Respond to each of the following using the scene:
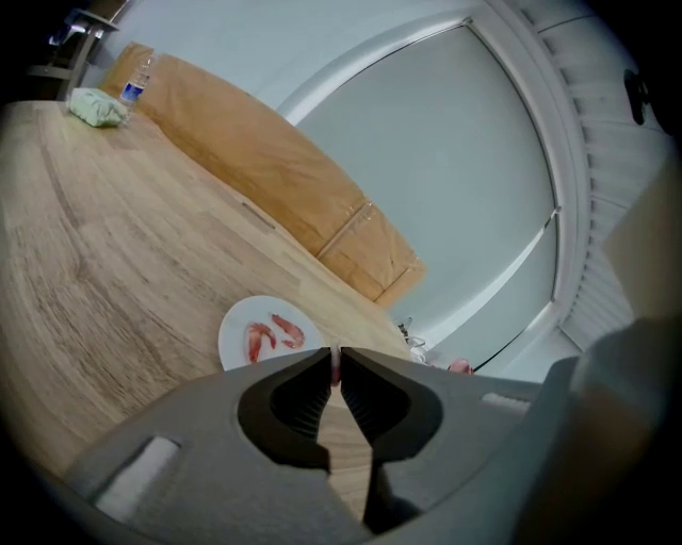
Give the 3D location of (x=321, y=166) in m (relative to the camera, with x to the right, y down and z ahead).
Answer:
(-0.057, -0.330, 0.450)

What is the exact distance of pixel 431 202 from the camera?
0.754 meters

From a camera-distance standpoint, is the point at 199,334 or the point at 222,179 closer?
the point at 199,334

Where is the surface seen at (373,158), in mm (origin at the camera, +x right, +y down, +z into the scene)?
(155, -518, 634)

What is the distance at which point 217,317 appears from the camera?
0.154 metres

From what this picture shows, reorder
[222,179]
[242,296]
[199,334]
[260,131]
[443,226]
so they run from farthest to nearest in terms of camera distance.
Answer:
[443,226]
[222,179]
[260,131]
[242,296]
[199,334]

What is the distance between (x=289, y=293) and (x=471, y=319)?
1.557 metres

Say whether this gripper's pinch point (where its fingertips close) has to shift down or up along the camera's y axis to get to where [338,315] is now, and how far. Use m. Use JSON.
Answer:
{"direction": "down", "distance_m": 0.049}

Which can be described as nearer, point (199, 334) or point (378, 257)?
point (199, 334)

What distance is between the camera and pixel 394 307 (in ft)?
3.566

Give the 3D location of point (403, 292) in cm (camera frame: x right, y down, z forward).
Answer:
(29.2, 9.4, 70.3)

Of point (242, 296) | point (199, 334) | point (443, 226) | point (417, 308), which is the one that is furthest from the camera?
point (417, 308)

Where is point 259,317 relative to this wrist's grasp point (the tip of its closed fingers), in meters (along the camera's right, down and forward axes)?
(-0.111, 0.006, 0.081)

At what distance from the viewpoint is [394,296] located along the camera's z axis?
27.81 inches

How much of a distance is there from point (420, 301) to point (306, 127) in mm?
1236

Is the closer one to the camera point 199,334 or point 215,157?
point 199,334

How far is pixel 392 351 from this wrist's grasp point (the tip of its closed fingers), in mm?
408

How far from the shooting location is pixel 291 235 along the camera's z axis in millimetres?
505

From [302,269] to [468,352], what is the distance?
2.086 metres

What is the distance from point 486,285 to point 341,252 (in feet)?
4.402

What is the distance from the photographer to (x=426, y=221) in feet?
2.639

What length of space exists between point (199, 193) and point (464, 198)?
1.168m

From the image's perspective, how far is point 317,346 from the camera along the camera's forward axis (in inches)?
9.03

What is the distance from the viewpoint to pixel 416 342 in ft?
3.820

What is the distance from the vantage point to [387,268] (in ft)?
2.099

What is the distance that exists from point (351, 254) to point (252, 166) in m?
0.453

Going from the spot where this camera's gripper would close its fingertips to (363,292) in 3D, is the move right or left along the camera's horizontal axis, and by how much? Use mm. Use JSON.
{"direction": "right", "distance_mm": 96}
